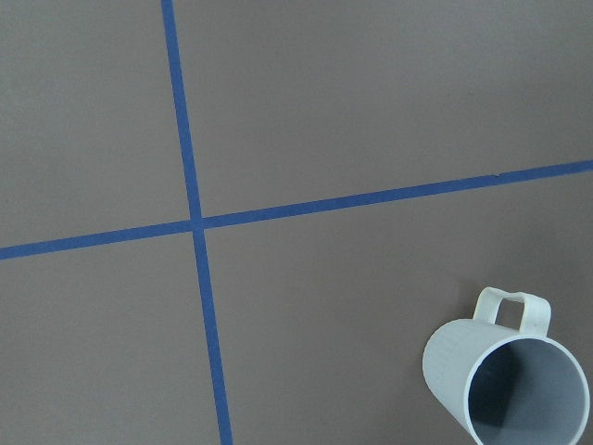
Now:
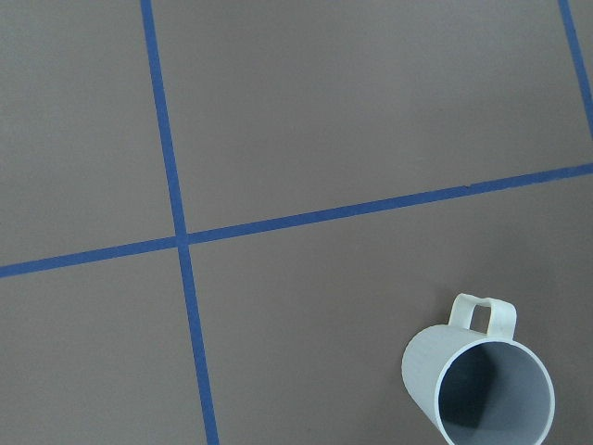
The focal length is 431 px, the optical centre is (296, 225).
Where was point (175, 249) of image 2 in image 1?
[190, 234]
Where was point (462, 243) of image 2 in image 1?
[489, 235]
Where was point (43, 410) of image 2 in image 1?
[49, 397]
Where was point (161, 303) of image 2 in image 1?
[174, 290]
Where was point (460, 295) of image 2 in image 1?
[487, 288]
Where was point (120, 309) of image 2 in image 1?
[132, 294]
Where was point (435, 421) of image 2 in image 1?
[461, 420]
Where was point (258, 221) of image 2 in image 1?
[276, 206]
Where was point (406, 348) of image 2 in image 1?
[427, 342]
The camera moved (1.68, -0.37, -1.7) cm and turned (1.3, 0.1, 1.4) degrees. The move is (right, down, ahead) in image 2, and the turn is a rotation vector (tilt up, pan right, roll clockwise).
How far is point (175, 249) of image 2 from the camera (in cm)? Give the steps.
In image 1: (190, 234)
Lens distortion: small
Corrected for the turn = (190, 234) rotated by (-1.3, -0.1, -1.4) degrees = (189, 246)
Shift in x = 189 - 175 = 14 px
Pixels from centre = 189 - 296 = -107 px
Depth = (focal length * move right - pixels from centre * move ahead) / shift = (431 * 1.68 - (-107) * (-1.7)) / 14 = (724.08 - 181.9) / 14 = 542.18 / 14 = 38.7 cm
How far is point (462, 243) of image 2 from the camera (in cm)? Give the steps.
In image 1: (489, 235)
Lens distortion: small
Corrected for the turn = (489, 235) rotated by (-1.3, -0.1, -1.4) degrees = (489, 240)
Shift in x = 489 - 462 = 27 px
Pixels from centre = 489 - 296 = 193 px
Depth = (focal length * move right - pixels from centre * move ahead) / shift = (431 * 1.68 - 193 * (-1.7)) / 27 = (724.08 - (-328.1)) / 27 = 1052.18 / 27 = 39.0 cm
